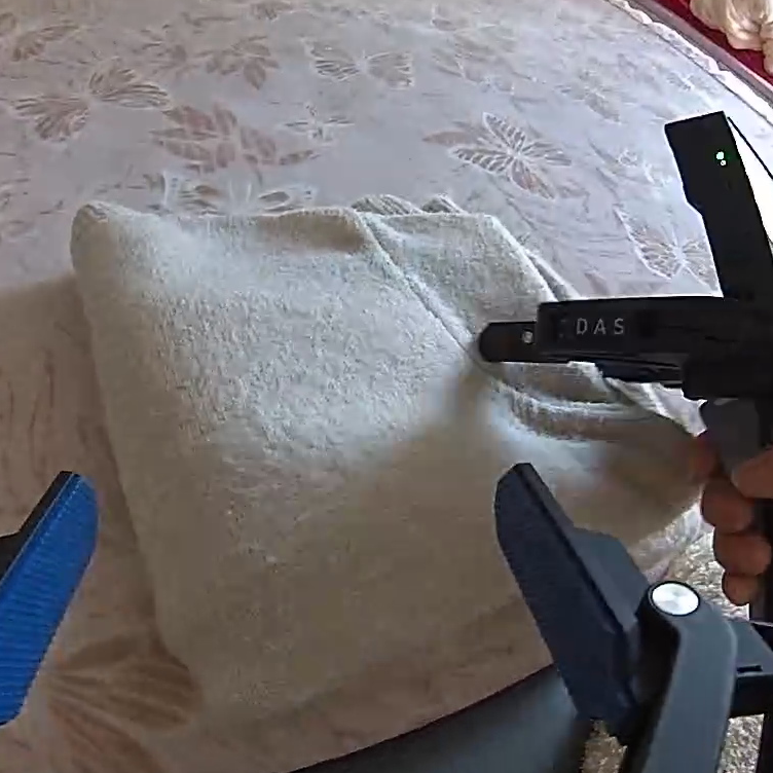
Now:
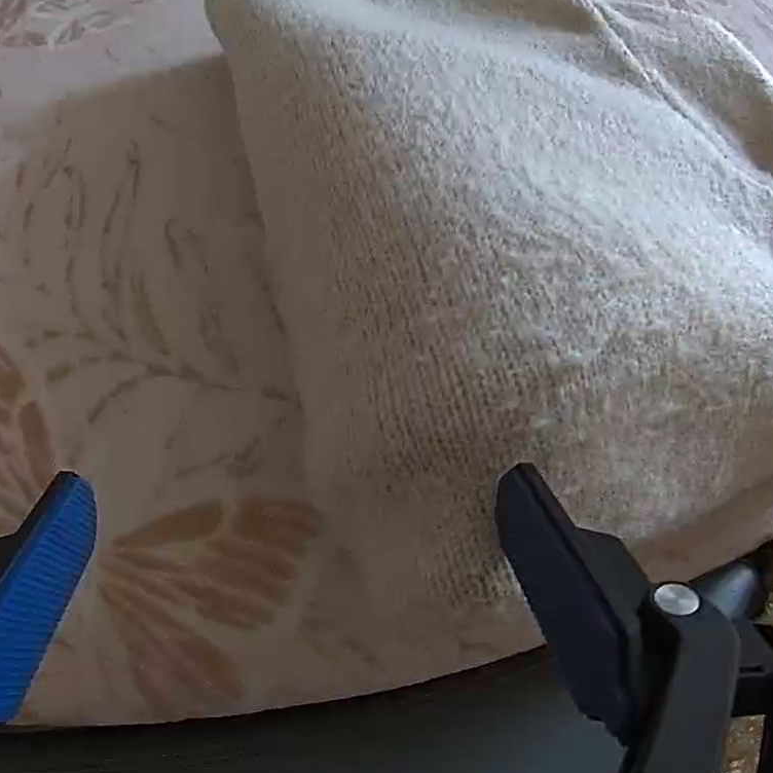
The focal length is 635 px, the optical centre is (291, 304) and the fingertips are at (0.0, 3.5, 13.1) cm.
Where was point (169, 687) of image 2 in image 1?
out of view
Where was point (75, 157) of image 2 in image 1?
[1, 360]
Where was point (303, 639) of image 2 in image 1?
[208, 736]
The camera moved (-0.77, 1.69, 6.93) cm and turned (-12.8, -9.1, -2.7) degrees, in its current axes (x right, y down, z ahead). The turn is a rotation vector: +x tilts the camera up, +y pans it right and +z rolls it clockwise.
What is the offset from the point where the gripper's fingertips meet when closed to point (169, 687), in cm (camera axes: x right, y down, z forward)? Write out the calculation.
Match in image 1: out of view, so can't triangulate
Estimated depth ≈ 17.4 cm
Right of the camera ≈ -3.9 cm
Down from the camera ≈ 12.3 cm
From the fingertips = (right, down, depth) - fingertips = (-3.9, 12.3, 17.4) - (0.0, 3.5, 13.1) = (-3.9, 8.8, 4.3) cm
Is that point where the fingertips would close? no
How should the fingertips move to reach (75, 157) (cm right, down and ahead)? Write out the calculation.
Match in image 1: (1, 360)
Lens distortion: too large to triangulate
Estimated depth ≈ 26.4 cm
Right of the camera ≈ -9.6 cm
Down from the camera ≈ -6.5 cm
From the fingertips = (right, down, depth) - fingertips = (-9.6, -6.5, 26.4) - (0.0, 3.5, 13.1) = (-9.6, -10.0, 13.3) cm
Is that point where the fingertips would close? no
